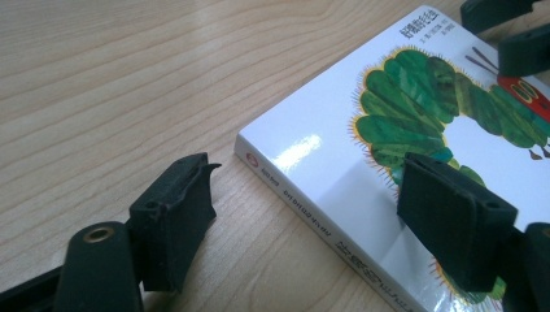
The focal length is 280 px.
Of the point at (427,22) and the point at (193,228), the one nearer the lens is the point at (193,228).
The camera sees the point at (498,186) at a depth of 12.4 cm.
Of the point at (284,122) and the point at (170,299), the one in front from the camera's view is the point at (170,299).
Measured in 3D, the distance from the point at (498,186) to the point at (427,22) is 11.4 cm.
